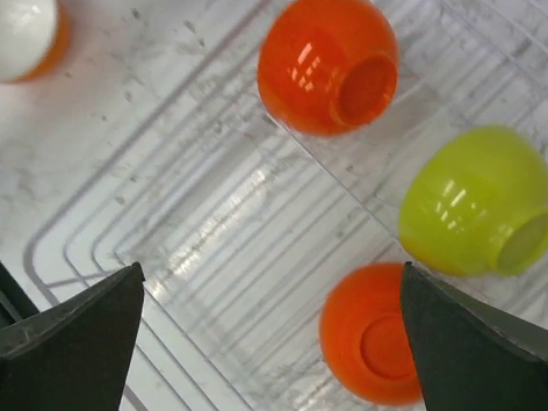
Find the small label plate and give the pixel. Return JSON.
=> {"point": null}
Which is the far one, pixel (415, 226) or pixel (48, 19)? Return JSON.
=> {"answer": "pixel (48, 19)"}
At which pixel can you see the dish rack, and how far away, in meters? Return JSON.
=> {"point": [197, 238], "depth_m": 0.43}
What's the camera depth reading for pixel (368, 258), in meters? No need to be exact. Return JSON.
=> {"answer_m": 0.40}
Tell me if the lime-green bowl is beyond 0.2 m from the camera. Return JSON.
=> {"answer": true}
